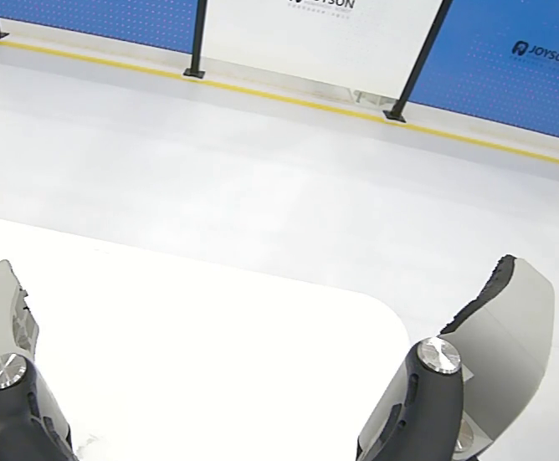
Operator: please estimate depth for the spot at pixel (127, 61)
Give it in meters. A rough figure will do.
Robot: Its depth is about 2.5 m.
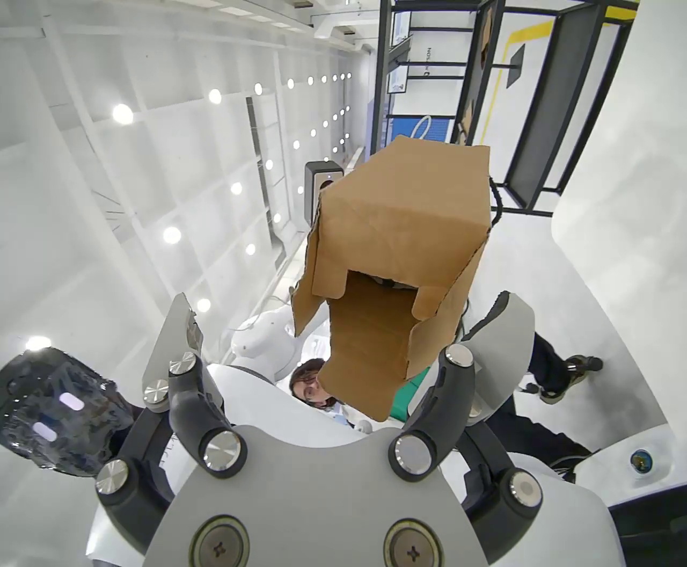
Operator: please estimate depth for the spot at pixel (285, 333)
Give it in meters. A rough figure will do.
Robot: Its depth is about 0.5 m.
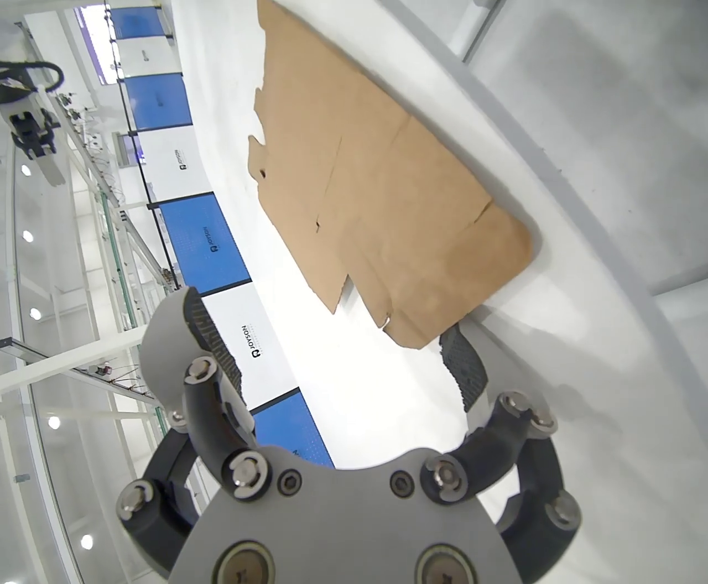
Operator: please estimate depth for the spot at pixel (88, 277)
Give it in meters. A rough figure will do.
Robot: Its depth is about 5.2 m.
